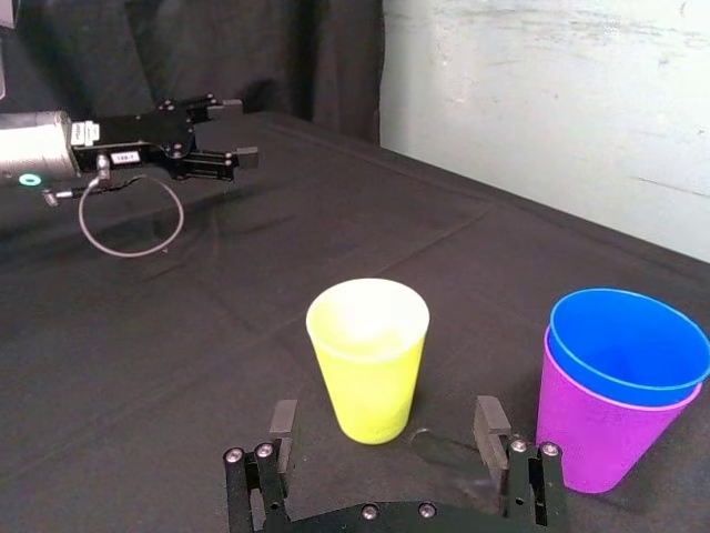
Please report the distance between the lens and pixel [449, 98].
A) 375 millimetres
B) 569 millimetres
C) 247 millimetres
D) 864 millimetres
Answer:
D
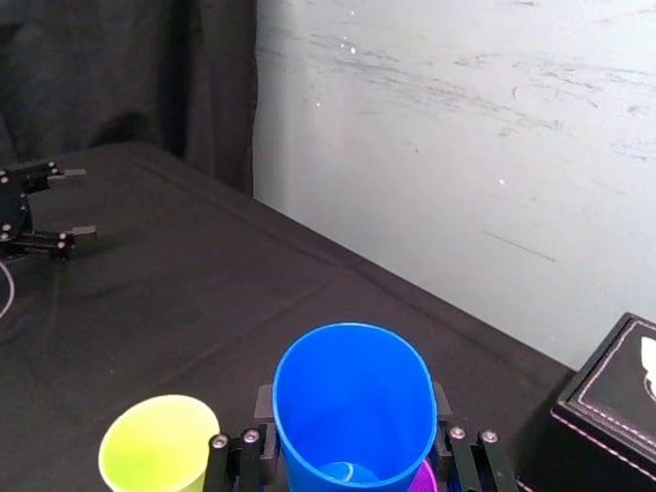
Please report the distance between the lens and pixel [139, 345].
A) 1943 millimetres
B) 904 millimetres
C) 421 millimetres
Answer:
C
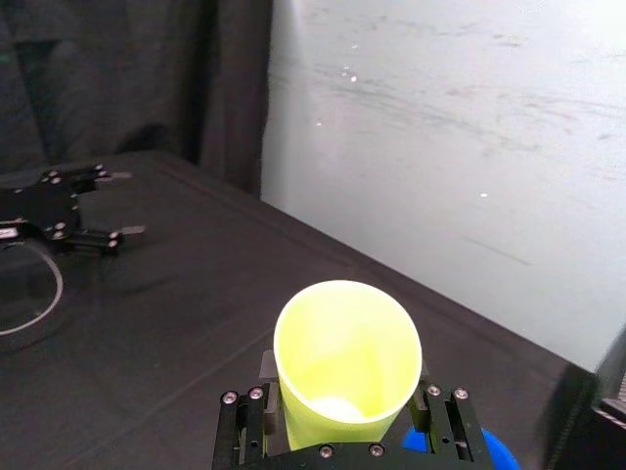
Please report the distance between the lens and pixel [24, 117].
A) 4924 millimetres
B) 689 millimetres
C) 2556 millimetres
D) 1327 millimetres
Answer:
B
